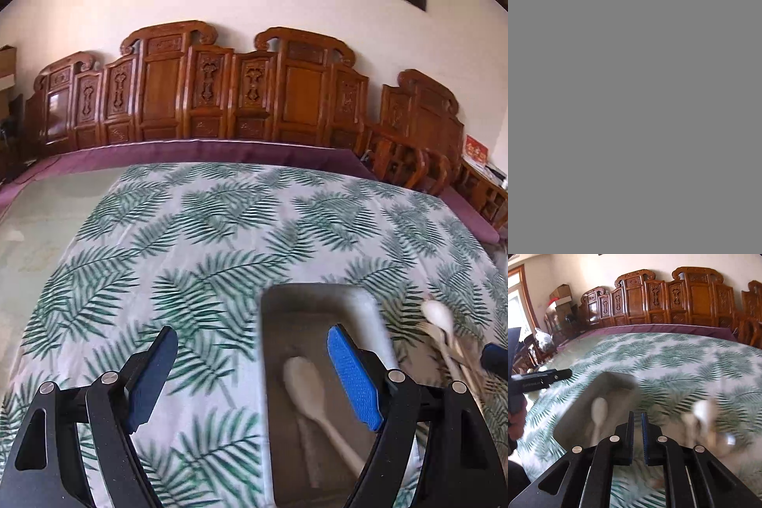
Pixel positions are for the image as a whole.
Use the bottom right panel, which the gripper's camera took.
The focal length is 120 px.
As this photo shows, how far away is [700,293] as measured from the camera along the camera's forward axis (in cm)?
79.0

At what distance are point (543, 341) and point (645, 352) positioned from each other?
73.12 inches

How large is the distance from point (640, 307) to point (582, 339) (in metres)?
0.746

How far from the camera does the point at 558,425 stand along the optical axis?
20.8 cm

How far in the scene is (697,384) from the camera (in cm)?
28.3

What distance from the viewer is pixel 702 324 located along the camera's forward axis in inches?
36.86

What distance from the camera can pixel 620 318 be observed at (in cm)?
136.2

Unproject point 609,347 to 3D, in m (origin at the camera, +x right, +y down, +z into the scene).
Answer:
(-0.131, -0.171, 0.587)

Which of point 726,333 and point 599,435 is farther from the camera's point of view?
point 726,333

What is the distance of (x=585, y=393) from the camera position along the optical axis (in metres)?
0.276

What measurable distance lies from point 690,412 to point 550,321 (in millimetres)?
2151

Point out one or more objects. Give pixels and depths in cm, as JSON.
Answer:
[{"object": "tray", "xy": [579, 426], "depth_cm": 25.7}]

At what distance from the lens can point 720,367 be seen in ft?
1.020

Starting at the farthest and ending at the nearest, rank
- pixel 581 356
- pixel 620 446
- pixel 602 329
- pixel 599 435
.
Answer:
1. pixel 602 329
2. pixel 581 356
3. pixel 599 435
4. pixel 620 446

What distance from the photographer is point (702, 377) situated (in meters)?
0.297

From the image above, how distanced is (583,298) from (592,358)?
64.36 inches

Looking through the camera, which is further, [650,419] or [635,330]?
[635,330]

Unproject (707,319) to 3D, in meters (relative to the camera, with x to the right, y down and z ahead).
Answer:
(0.685, -0.598, 0.883)
